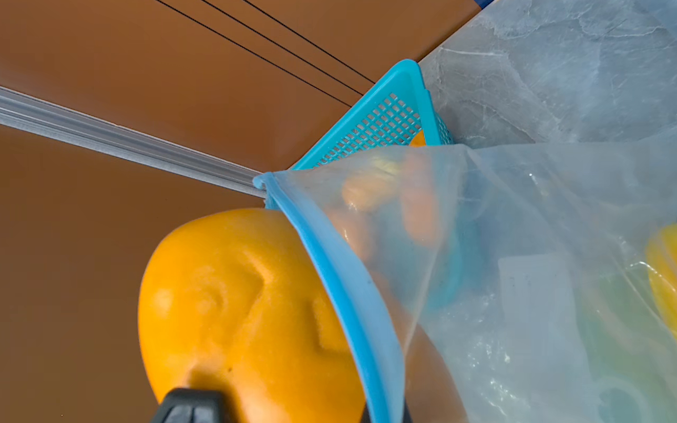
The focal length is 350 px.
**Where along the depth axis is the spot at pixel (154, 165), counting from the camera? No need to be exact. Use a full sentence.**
The distance from the camera to the spot at pixel (154, 165) is 78 cm.

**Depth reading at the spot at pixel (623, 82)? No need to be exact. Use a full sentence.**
Judging by eye, the spot at pixel (623, 82) is 29 cm from the camera.

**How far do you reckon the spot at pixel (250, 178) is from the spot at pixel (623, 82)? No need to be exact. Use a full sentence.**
The 3D distance between the spot at pixel (250, 178) and the spot at pixel (623, 82) comes to 75 cm.

